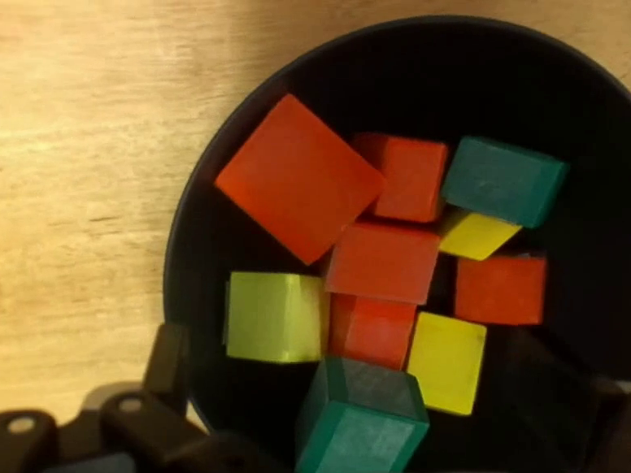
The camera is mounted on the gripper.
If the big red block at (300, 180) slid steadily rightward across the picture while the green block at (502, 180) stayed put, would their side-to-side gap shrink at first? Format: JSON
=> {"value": "yes"}
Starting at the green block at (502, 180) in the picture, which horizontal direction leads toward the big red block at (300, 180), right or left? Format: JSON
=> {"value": "left"}
